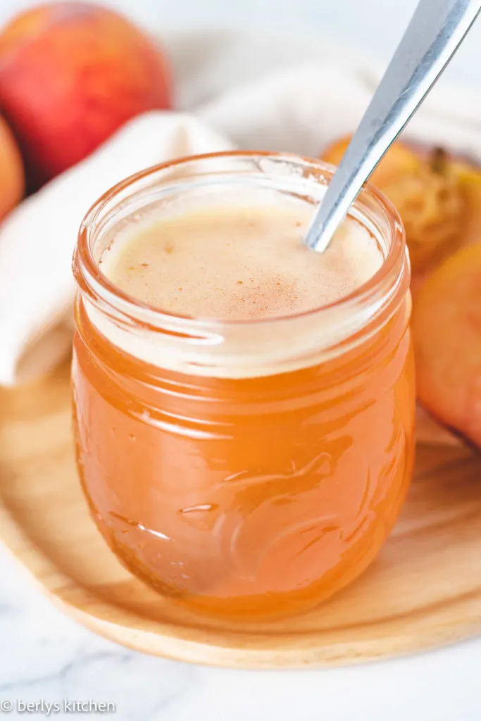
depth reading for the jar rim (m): 0.26
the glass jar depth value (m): 0.27
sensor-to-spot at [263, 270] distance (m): 0.30
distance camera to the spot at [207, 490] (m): 0.28
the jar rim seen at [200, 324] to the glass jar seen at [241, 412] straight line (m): 0.02
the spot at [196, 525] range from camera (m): 0.28
